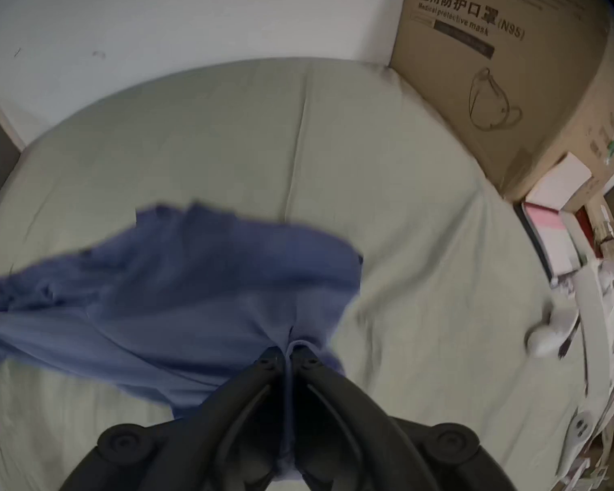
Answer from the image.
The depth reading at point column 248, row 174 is twenty-seven centimetres.
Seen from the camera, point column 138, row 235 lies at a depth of twenty-one centimetres.
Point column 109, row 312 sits seventeen centimetres from the camera.
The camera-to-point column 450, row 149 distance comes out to thirty-six centimetres.
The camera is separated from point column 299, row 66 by forty-eight centimetres.
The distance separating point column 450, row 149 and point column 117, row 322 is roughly fifty-six centimetres.
